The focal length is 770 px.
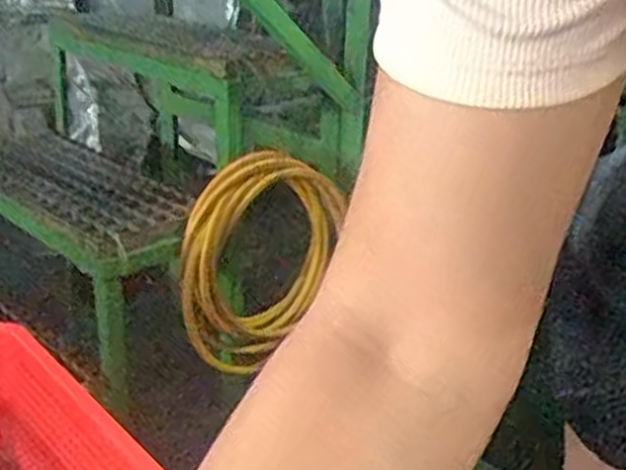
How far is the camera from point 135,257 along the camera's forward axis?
3.942ft

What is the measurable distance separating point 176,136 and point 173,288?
813mm

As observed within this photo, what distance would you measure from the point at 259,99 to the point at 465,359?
1088 mm

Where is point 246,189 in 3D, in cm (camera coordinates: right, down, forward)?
(-11.1, -7.6, 129.2)

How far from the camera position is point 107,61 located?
226.0 cm

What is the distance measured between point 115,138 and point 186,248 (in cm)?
100.4

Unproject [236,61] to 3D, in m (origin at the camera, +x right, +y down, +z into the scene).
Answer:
(-0.120, -0.271, 1.212)

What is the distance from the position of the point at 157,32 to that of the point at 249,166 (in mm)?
666

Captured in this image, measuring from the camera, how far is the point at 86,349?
130.8 centimetres

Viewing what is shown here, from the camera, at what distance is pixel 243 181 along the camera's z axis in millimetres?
1279

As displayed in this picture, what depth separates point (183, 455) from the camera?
1.363m

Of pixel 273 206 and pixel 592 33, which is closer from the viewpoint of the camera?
pixel 592 33

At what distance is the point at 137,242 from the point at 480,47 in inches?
40.64

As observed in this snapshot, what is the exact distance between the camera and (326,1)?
1.312 meters

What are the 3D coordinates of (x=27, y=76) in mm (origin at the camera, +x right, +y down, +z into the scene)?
(-831, -461, 2209)

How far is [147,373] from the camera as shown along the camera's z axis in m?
1.275

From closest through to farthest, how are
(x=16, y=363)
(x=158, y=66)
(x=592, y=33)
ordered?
(x=592, y=33), (x=16, y=363), (x=158, y=66)

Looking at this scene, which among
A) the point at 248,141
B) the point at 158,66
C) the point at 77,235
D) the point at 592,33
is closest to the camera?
the point at 592,33

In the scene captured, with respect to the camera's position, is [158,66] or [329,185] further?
[158,66]

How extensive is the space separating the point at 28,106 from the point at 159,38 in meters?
0.581

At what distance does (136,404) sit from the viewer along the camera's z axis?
127.5 centimetres

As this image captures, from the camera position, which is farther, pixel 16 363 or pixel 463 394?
pixel 16 363

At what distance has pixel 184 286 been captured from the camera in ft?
4.158
